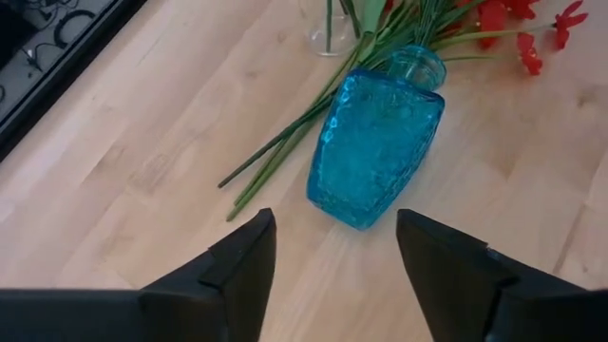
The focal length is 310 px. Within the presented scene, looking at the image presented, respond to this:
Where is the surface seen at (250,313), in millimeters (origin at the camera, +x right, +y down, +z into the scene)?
(-14, 34, 76)

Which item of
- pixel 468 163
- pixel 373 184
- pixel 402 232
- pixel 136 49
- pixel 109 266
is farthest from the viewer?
pixel 136 49

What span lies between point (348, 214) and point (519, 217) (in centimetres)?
12.6

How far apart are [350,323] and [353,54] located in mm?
229

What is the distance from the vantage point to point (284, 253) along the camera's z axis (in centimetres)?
24.0

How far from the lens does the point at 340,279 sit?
0.23m

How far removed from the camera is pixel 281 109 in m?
0.29

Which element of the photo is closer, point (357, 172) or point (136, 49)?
point (357, 172)

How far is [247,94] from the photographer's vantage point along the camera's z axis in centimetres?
30.2

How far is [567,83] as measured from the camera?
24.1 centimetres

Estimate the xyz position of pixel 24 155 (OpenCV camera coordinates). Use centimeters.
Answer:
(-30.9, -2.1, 33.3)

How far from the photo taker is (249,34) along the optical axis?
1.081 feet

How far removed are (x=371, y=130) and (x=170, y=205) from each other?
19.1cm

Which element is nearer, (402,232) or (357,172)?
(402,232)

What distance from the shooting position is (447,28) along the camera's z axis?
0.27 meters

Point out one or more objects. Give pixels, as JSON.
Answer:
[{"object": "blue glass vase", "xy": [374, 147]}]

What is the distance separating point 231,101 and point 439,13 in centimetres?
20.2

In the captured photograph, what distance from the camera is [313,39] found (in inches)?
12.20
